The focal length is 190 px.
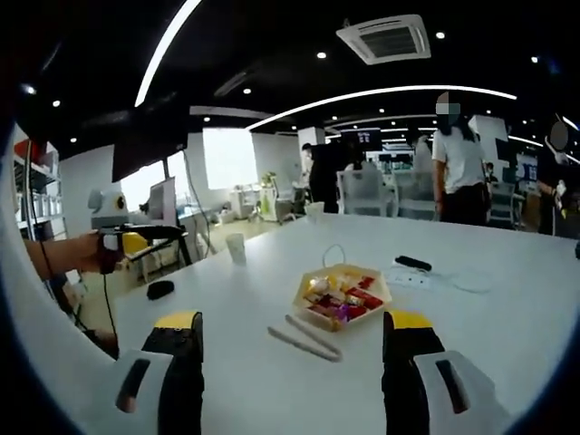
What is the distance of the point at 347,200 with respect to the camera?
193.5 cm

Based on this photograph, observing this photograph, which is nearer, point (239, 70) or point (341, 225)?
point (341, 225)

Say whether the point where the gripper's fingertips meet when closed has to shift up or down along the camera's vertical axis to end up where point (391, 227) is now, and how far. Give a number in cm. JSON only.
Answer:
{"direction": "up", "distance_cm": 4.4}

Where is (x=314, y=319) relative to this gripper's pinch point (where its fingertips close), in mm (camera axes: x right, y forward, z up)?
(32, 219, -133)

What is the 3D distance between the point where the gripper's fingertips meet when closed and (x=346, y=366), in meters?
0.202

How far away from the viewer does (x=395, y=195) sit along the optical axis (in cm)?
165.5

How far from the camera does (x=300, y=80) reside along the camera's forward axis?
3.032m

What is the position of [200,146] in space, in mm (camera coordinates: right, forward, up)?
(-2394, 4275, 2027)

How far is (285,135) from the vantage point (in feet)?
19.490

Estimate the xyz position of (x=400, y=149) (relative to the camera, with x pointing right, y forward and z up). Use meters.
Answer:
(3.290, 4.942, 2.297)

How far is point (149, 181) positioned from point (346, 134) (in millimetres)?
3956

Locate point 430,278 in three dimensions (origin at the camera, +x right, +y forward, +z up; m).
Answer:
(0.354, 0.388, -0.139)

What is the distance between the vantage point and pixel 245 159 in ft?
17.013

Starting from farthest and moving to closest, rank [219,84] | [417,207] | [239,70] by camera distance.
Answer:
[219,84]
[239,70]
[417,207]

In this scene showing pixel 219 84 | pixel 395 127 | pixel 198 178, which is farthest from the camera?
pixel 395 127

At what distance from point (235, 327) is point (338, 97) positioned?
14.155 ft

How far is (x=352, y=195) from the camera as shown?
6.176 feet

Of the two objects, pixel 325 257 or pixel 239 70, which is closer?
pixel 325 257

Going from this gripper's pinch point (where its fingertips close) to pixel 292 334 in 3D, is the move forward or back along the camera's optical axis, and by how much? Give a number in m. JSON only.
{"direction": "forward", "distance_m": 0.186}

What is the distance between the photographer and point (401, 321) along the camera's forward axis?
0.256 ft

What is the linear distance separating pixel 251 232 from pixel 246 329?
3.320 meters

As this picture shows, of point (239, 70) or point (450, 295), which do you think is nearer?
point (450, 295)

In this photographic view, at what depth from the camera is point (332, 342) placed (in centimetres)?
28.3

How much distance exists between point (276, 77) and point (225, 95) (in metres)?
1.188

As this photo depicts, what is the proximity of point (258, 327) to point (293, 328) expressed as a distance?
6.9cm

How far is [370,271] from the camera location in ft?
1.435

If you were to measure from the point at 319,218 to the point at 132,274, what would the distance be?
2.537 m
